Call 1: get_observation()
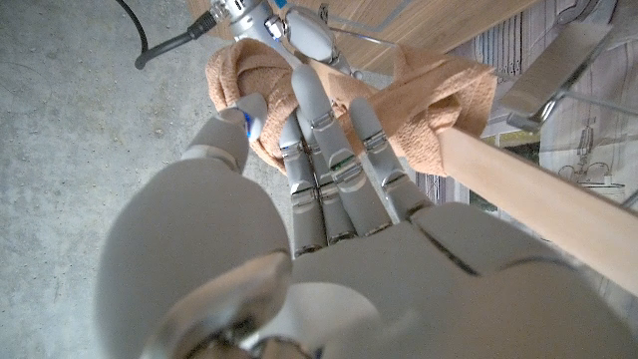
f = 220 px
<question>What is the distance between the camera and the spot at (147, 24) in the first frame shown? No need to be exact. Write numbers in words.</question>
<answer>Sixty-three centimetres</answer>
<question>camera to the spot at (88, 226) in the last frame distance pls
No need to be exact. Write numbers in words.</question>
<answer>Sixty-two centimetres</answer>
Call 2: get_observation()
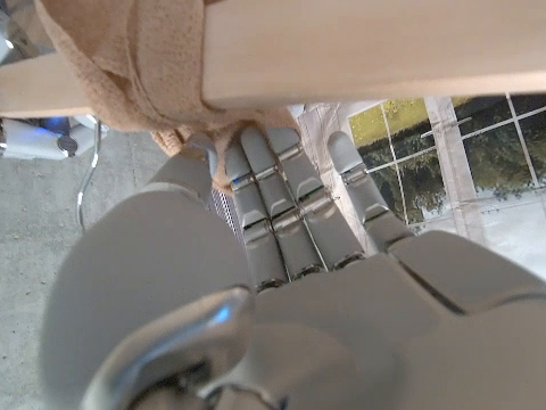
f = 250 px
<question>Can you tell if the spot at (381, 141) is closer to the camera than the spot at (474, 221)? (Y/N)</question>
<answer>N</answer>
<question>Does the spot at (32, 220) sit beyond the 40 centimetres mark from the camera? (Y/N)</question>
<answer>Y</answer>
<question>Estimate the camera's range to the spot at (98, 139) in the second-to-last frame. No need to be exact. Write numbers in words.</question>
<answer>Sixty-one centimetres</answer>
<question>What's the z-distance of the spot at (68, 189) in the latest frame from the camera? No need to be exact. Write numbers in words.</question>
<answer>Sixty-seven centimetres</answer>
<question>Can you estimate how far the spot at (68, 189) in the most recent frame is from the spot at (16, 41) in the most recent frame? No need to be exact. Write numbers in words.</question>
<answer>Sixty-one centimetres</answer>
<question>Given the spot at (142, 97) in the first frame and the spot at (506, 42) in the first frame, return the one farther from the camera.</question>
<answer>The spot at (142, 97) in the first frame</answer>
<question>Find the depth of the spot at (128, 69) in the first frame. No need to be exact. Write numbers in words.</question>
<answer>Sixty-two centimetres</answer>
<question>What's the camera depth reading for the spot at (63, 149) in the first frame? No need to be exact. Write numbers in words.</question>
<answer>Fifty-nine centimetres</answer>
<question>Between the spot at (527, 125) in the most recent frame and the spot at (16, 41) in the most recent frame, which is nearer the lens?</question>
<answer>The spot at (16, 41) in the most recent frame</answer>
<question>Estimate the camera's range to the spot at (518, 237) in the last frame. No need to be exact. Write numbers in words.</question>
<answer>Thirty-nine centimetres</answer>
